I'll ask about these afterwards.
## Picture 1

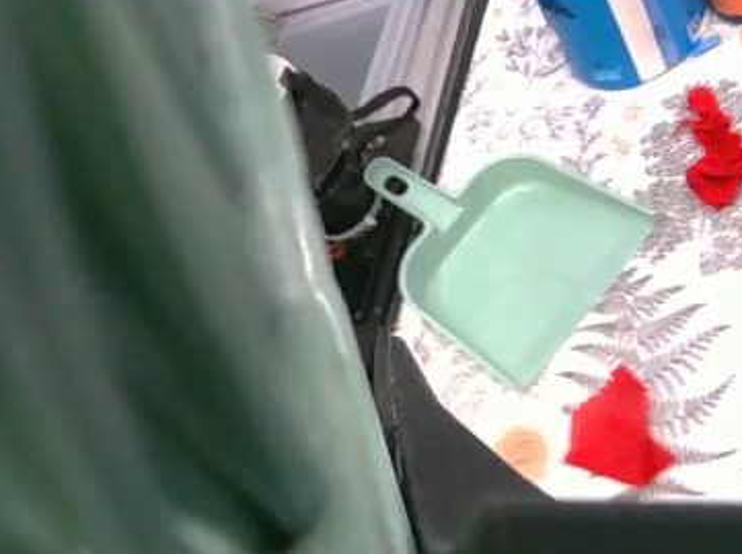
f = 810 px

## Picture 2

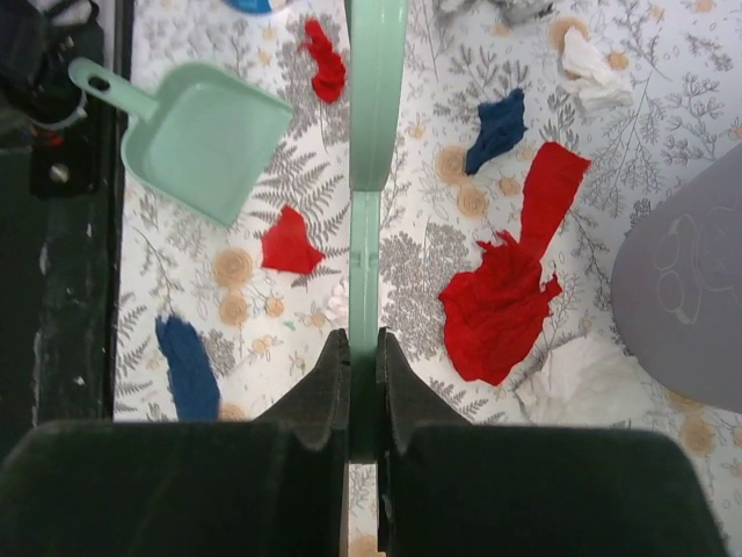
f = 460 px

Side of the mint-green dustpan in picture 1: right.
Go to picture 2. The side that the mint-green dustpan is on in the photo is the left.
